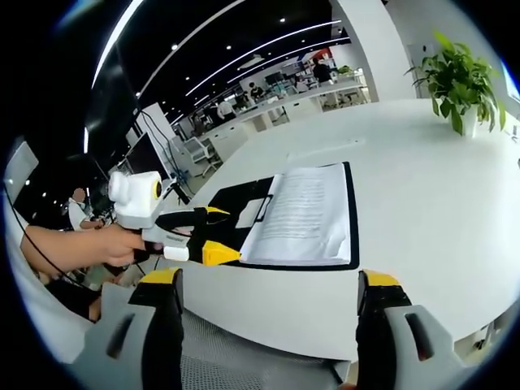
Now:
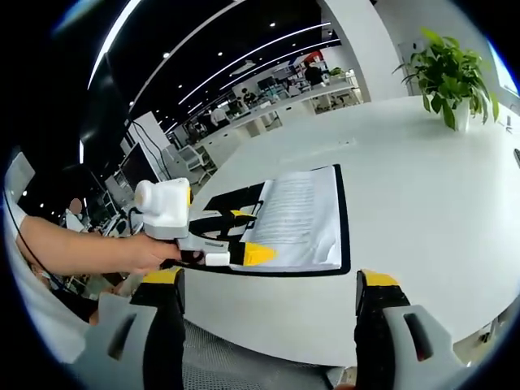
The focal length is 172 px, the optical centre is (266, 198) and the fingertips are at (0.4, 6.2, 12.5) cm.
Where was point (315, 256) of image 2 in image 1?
[326, 250]
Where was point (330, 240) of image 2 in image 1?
[340, 236]
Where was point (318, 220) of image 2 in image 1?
[328, 216]
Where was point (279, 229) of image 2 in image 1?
[289, 223]
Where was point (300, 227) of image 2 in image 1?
[310, 221]
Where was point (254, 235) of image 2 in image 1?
[263, 228]
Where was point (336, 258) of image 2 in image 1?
[346, 254]
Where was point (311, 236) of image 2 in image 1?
[322, 231]
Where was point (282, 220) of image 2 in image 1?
[292, 214]
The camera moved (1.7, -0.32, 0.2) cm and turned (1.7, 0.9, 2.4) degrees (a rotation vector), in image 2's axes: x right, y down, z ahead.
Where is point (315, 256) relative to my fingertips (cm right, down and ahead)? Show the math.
In image 1: (326, 250)
Lens distortion: too large to triangulate
Estimated depth ≈ 25.1 cm
Right of the camera ≈ 7.6 cm
Down from the camera ≈ 9.0 cm
From the fingertips = (right, down, depth) - fingertips = (7.6, 9.0, 25.1) - (0.4, 6.2, 12.5) = (7.2, 2.8, 12.6) cm
If I closed now, would that point be between the fingertips? no
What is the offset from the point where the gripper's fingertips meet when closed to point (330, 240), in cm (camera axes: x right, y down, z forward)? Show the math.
In image 1: (340, 236)
Lens distortion: small
Without the rotation = (340, 236) rotated by (-1.7, -0.9, -2.4) degrees = (339, 238)
Parallax in x = 339 - 330 = 9 px, too small to triangulate
Estimated depth ≈ 26.0 cm
Right of the camera ≈ 10.3 cm
Down from the camera ≈ 6.8 cm
From the fingertips = (right, down, depth) - fingertips = (10.3, 6.8, 26.0) - (0.4, 6.2, 12.5) = (9.9, 0.6, 13.5) cm
If I closed now, would that point be between the fingertips? no
